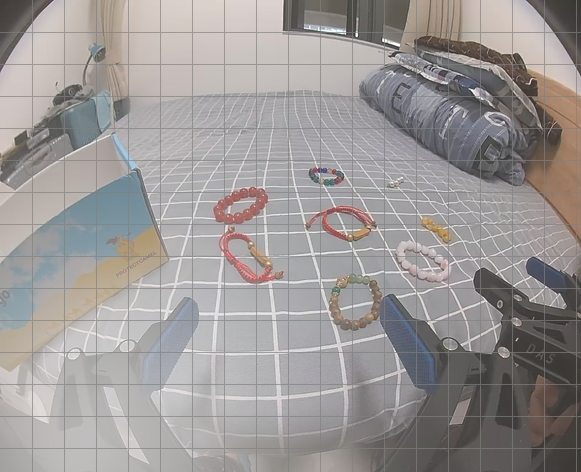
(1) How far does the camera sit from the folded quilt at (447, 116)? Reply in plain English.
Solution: Roughly 50.9 cm from the viewpoint.
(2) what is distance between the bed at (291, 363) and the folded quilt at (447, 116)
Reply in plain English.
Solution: Somewhere around 79.6 cm.
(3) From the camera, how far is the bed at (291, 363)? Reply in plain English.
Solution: 15.0 cm.
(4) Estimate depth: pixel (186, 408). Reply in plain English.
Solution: Roughly 11.8 cm.
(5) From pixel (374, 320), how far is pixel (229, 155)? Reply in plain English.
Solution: Somewhere around 44.5 cm.
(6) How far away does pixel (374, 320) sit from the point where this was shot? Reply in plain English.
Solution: That's 17.8 cm.
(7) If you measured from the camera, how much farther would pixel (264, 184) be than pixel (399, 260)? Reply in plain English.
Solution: Just about 11.4 cm.
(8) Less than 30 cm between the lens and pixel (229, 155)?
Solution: Nope
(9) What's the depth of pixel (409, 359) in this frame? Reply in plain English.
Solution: Around 7.2 cm.
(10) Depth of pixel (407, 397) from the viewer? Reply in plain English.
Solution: 12.4 cm from the camera.
